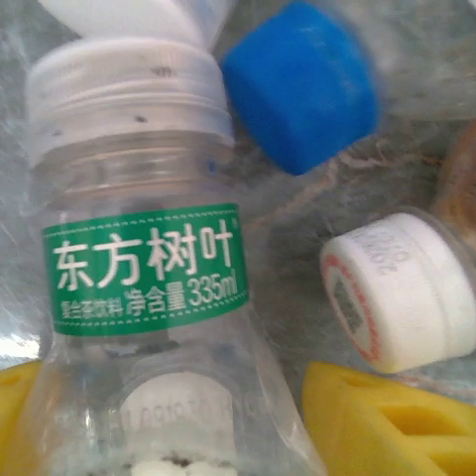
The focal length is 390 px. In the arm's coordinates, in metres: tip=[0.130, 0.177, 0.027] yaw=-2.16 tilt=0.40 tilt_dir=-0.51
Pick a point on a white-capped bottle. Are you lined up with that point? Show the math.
White-capped bottle: pixel (401, 288)
Where the gripper would land: (183, 380)
Offset right in the image ≈ 0.039 m
Offset up in the image ≈ 0.028 m
Image right, in the arm's axes = (cos(yaw), sin(yaw)) = (cos(-2.16), sin(-2.16)) = (-0.556, -0.831)
Image up, in the arm's axes = (-sin(yaw), cos(yaw)) = (0.831, -0.556)
Move = offset right * image right + offset up * image up = 0.039 * (-0.556, -0.831) + 0.028 * (0.831, -0.556) = (0.002, -0.048) m
Target = tip + move = (0.130, 0.177) + (0.002, -0.048) = (0.132, 0.129) m
Distance to move = sqrt(0.002^2 + (-0.048)^2) = 0.048 m
Lined up (within 0.02 m)? 0.048 >= 0.02, so no
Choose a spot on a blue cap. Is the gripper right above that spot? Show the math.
Blue cap: pixel (301, 84)
Where the gripper would land: (183, 380)
Offset right in the image ≈ 0.023 m
Offset up in the image ≈ 0.065 m
Image right, in the arm's axes = (cos(yaw), sin(yaw)) = (cos(-2.16), sin(-2.16)) = (-0.556, -0.831)
Image up, in the arm's axes = (-sin(yaw), cos(yaw)) = (0.831, -0.556)
Move = offset right * image right + offset up * image up = 0.023 * (-0.556, -0.831) + 0.065 * (0.831, -0.556) = (0.041, -0.055) m
Target = tip + move = (0.130, 0.177) + (0.041, -0.055) = (0.171, 0.122) m
Distance to move = sqrt(0.041^2 + (-0.055)^2) = 0.069 m
Lined up (within 0.02 m)? 0.069 >= 0.02, so no
